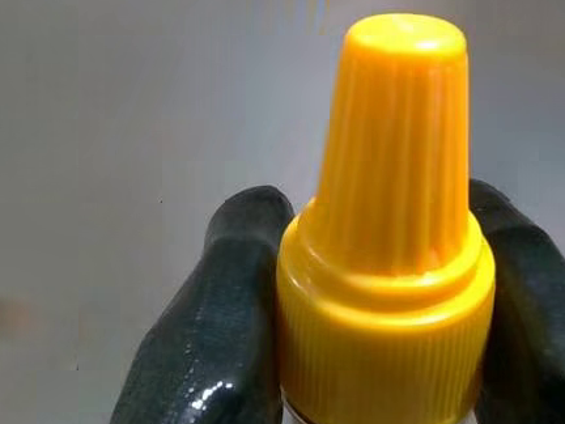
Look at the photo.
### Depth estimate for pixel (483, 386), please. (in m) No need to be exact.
0.07 meters or so.

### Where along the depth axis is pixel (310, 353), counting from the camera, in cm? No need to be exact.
I'd estimate 7 centimeters.

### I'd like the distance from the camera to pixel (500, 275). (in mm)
Roughly 66 millimeters from the viewpoint.

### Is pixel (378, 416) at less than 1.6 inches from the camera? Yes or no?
no

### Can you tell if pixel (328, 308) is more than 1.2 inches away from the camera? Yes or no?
yes

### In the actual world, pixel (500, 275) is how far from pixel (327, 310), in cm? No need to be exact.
2 centimeters

